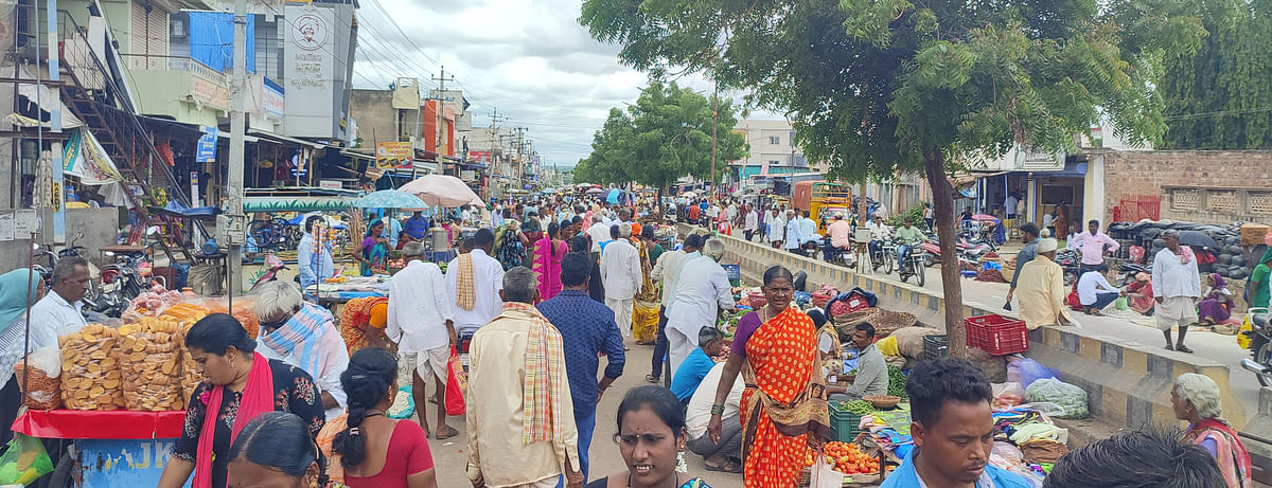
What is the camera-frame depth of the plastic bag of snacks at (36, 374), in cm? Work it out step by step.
Edge pixels: (41, 347), (41, 410)
Actual size across the view ≈ 35.3 cm
Size in the image = 410 - 347 = 63 px
Focal length ≈ 820 px
Depth = focal length · actual size / size in the image = 820 · 35.3 / 63 = 459.5 cm
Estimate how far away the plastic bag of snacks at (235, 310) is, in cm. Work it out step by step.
Edge pixels: (204, 300), (258, 332)
Actual size across the view ≈ 41.3 cm
Size in the image = √((258 - 204)² + (332 - 300)²) = 63 px
Depth = focal length · actual size / size in the image = 820 · 41.3 / 63 = 537.6 cm
